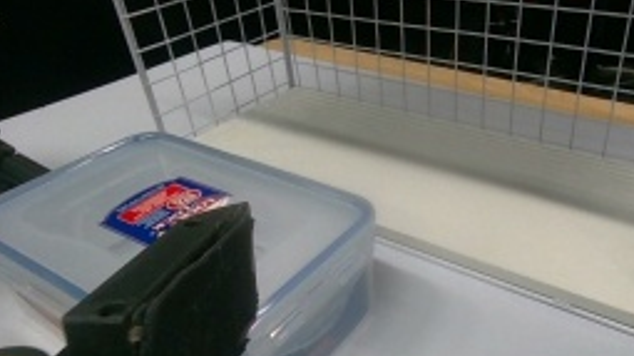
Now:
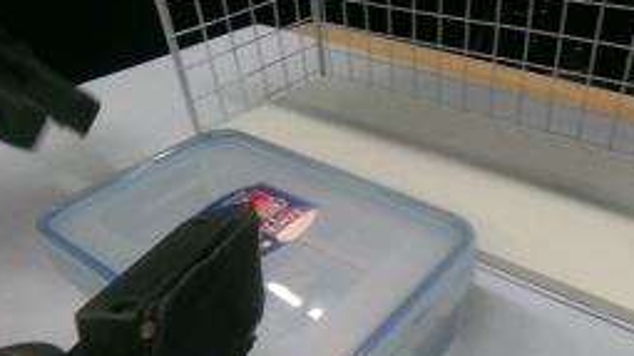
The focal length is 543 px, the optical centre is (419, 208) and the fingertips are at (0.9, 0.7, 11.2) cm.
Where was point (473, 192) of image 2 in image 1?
[434, 193]
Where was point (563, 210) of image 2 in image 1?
[523, 207]
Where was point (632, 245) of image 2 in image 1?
[592, 237]
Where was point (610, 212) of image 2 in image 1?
[571, 208]
